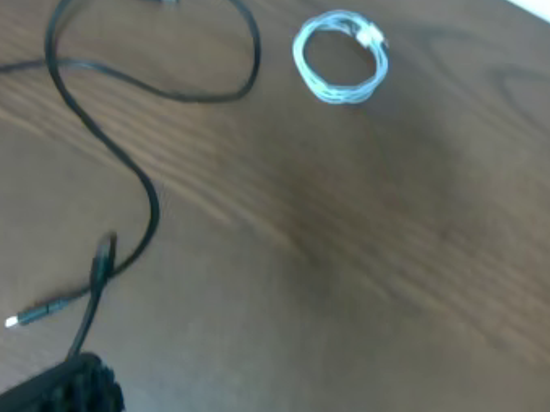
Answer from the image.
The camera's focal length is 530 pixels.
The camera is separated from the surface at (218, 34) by forty-eight centimetres.
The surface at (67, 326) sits thirty-nine centimetres from the camera.
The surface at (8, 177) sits forty-two centimetres from the camera.
